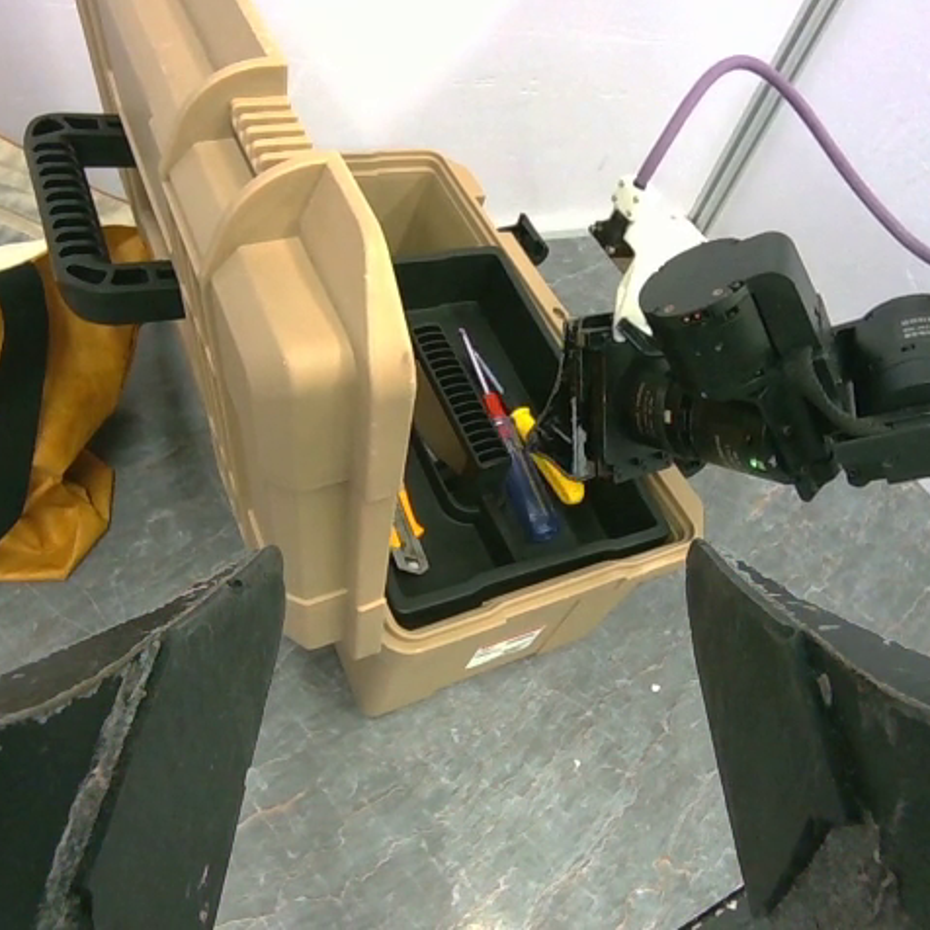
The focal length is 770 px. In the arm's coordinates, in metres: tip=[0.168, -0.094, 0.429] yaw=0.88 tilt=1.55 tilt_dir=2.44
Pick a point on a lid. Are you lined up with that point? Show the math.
Lid: at (262, 221)
Spot straight below the gripper: (316, 915)
Offset right in the image ≈ -0.063 m
Offset up in the image ≈ 0.122 m
Image right, in the arm's axes = (cos(yaw), sin(yaw)) = (cos(0.88), sin(0.88)) = (0.637, 0.771)
Image up, in the arm's axes = (-sin(yaw), cos(yaw)) = (-0.771, 0.637)
Move = offset right × image right + offset up × image up = -0.063 × (0.637, 0.771) + 0.122 × (-0.771, 0.637) = (-0.134, 0.029) m
Target = tip + move = (0.168, -0.094) + (-0.134, 0.029) = (0.034, -0.065) m
Distance to move = √((-0.134)² + 0.029²) = 0.137 m
Lined up (within 0.02 m)? 0.137 ≥ 0.02, so no
